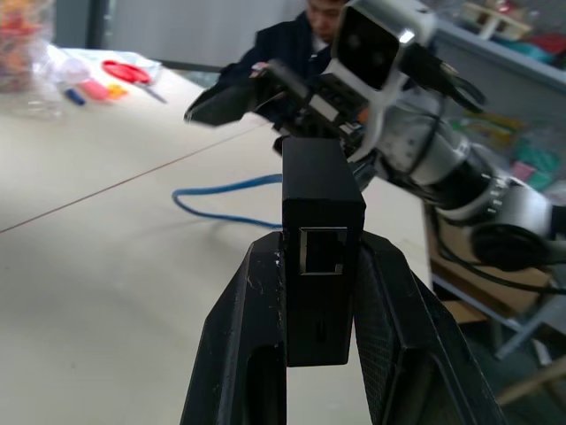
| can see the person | Y |
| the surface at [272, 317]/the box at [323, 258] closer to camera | the surface at [272, 317] |
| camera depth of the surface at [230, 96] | 20.2 centimeters |
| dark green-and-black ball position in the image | no dark green-and-black ball in view |
